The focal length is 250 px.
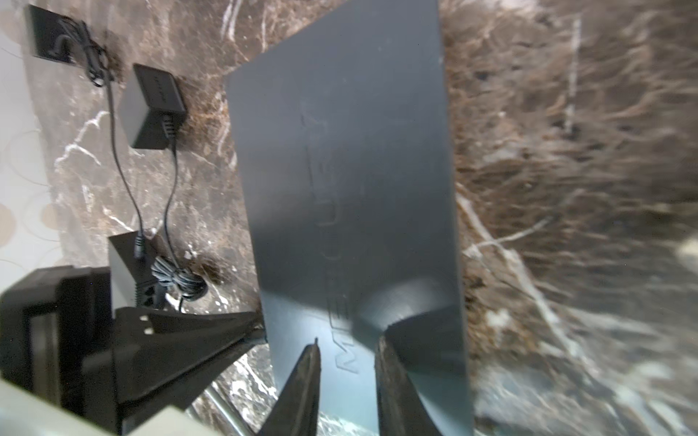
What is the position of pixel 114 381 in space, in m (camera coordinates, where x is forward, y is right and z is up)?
(0.099, -0.095, -0.062)

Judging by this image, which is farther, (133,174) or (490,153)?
(133,174)

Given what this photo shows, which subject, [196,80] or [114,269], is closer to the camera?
[196,80]

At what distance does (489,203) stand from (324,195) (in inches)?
2.52

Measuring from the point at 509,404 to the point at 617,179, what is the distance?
8.7cm

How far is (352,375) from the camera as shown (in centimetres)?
10.9

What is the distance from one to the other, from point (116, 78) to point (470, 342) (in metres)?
0.36

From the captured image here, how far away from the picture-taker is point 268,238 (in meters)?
0.12

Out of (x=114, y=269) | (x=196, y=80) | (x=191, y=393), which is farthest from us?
(x=114, y=269)

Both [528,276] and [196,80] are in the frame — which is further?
[196,80]

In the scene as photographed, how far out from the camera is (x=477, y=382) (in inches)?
4.13

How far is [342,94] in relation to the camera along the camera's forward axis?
90 mm

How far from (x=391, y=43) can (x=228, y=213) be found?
0.15m

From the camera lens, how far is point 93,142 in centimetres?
30.3

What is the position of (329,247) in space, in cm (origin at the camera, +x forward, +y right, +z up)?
(10.4, -0.8, -1.2)

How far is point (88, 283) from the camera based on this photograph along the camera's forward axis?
122 mm

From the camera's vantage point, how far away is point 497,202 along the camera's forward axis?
0.299 feet

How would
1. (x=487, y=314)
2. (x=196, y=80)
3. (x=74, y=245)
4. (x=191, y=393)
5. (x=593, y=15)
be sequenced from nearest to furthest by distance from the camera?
1. (x=593, y=15)
2. (x=487, y=314)
3. (x=191, y=393)
4. (x=196, y=80)
5. (x=74, y=245)

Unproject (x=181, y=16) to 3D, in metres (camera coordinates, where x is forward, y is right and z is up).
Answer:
(0.173, -0.119, 0.134)

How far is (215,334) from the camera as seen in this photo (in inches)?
5.45

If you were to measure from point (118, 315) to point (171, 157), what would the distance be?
0.13 metres

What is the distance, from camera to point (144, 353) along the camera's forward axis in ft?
0.36

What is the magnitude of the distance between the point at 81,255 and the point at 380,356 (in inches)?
22.43
